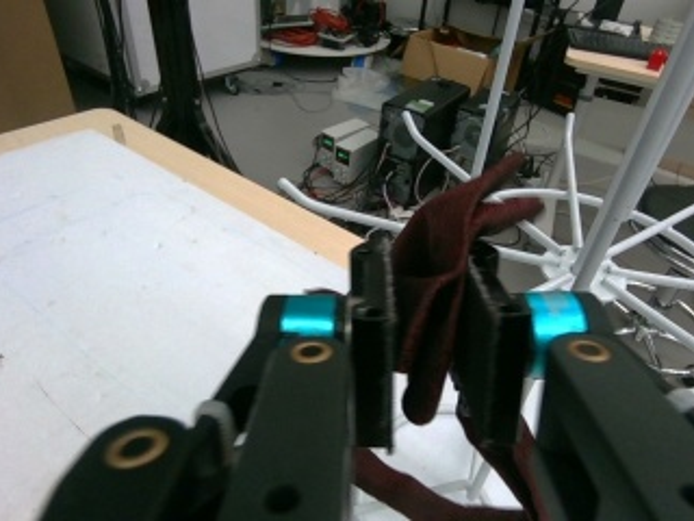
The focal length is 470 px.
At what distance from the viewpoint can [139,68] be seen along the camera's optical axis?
1.904 m

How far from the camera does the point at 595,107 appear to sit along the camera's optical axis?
1577 mm

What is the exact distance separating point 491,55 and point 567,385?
272.3 centimetres

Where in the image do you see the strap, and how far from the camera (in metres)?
(443,283), 0.094 metres

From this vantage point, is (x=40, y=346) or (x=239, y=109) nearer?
(x=40, y=346)

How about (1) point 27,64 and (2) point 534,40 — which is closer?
(1) point 27,64

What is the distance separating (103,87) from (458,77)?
1730mm

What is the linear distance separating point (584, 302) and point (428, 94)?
5.633 feet

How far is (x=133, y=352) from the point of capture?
365mm

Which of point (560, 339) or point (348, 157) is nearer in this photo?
point (560, 339)

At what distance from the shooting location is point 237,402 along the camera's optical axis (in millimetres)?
70

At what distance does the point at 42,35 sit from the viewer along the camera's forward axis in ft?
5.734

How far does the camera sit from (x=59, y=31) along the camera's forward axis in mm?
2226

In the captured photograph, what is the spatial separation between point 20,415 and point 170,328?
109 millimetres

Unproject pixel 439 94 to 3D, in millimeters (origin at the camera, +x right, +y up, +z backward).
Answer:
(333, 597, -1677)

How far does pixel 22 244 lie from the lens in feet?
1.486

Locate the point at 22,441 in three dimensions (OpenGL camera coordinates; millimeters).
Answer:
(-204, -114, -306)

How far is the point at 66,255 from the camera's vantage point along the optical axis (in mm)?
445
